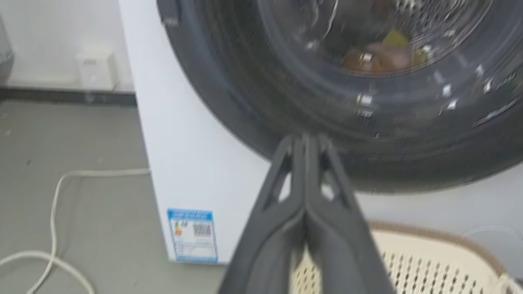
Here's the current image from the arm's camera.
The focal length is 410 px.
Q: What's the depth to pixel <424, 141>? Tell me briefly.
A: Pixel <424, 141> has a depth from the camera of 46.7 centimeters.
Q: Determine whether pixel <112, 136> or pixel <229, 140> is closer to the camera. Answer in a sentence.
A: In this photo, of pixel <112, 136> and pixel <229, 140>, the one closer to the camera is pixel <229, 140>.
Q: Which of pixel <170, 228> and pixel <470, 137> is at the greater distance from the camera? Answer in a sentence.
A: Comparing pixel <470, 137> and pixel <170, 228>, the more distant object is pixel <170, 228>.
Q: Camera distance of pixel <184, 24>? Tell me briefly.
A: The scene depth at pixel <184, 24> is 44.3 centimeters.
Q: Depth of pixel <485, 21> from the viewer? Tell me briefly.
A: The depth of pixel <485, 21> is 43.7 centimeters.
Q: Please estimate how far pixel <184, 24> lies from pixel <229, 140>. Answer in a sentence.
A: The direct distance between pixel <184, 24> and pixel <229, 140> works out to 16.9 centimeters.
